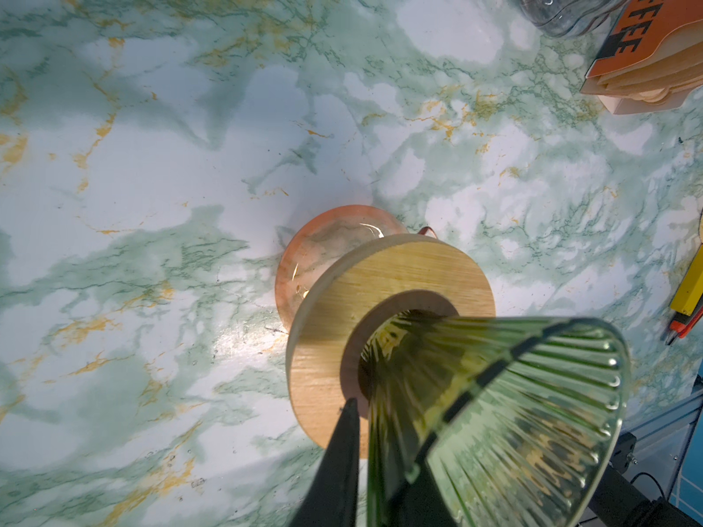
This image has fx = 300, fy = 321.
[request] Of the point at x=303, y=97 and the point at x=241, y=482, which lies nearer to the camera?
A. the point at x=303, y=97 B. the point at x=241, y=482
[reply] A
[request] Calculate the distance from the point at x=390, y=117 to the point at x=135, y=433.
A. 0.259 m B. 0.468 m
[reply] A
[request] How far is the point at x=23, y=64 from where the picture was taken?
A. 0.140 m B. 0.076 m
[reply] A
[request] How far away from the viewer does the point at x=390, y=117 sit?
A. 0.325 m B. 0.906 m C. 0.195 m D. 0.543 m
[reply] C
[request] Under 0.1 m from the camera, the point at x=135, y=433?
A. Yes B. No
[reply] B
